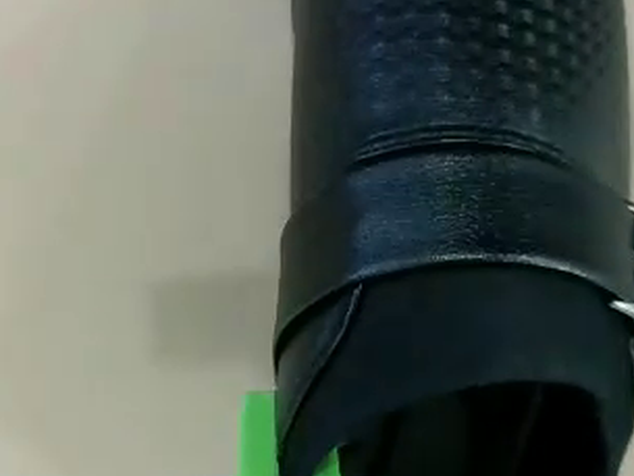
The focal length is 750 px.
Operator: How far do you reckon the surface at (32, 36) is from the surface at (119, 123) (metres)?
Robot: 0.037
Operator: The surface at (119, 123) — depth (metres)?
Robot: 0.212
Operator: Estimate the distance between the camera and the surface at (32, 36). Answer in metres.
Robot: 0.204
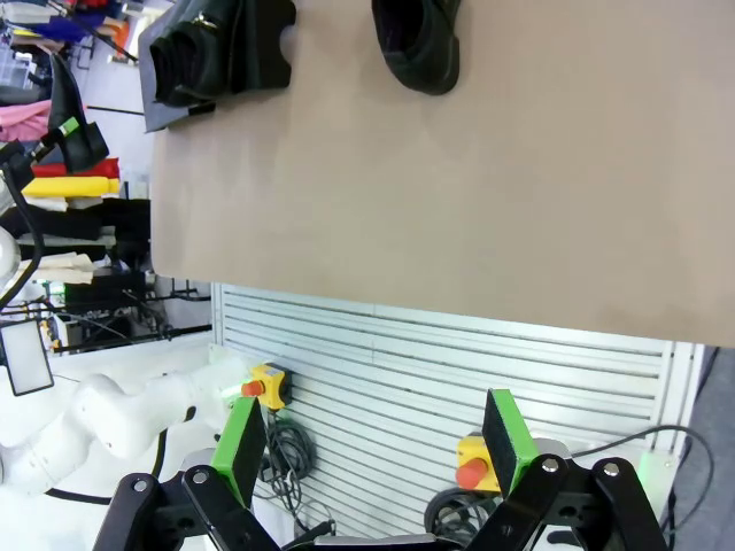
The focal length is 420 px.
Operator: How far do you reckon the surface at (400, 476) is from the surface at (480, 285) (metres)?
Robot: 0.455
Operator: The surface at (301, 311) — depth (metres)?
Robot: 0.848
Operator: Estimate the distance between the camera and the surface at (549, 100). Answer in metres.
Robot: 0.392
